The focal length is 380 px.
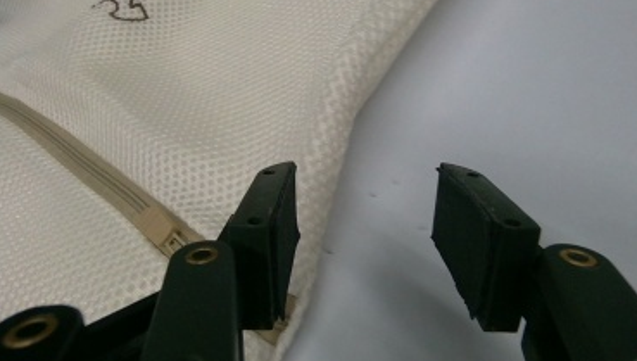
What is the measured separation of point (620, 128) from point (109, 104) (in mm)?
232

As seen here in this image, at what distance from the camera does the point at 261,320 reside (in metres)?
0.074

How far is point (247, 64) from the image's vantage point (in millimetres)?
194

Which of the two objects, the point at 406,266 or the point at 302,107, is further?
the point at 302,107

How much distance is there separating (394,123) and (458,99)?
1.12 inches

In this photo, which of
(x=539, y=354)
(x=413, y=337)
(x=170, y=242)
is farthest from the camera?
(x=170, y=242)

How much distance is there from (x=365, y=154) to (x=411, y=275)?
2.07 inches

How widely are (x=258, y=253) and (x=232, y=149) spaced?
10.6 centimetres

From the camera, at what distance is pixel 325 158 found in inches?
5.36

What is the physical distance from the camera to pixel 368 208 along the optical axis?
0.142 metres

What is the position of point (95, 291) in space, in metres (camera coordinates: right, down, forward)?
(-0.088, 0.044, 0.152)

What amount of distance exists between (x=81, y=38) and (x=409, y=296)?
0.763 ft

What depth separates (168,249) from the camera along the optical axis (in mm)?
147

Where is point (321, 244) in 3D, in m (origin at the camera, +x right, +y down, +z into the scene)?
(0.001, 0.023, 0.134)

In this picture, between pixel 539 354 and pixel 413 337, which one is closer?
pixel 539 354

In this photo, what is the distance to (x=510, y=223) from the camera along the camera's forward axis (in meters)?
0.071

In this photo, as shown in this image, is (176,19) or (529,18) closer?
(529,18)

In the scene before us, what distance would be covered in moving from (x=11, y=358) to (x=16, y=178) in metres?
0.185

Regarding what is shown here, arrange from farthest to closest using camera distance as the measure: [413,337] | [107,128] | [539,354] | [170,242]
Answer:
[107,128] > [170,242] > [413,337] > [539,354]

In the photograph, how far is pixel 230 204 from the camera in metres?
0.150

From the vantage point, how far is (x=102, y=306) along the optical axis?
0.145 meters

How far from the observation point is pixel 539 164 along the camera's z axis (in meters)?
0.134

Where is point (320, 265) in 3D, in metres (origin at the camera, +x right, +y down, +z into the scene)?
(0.001, 0.030, 0.134)
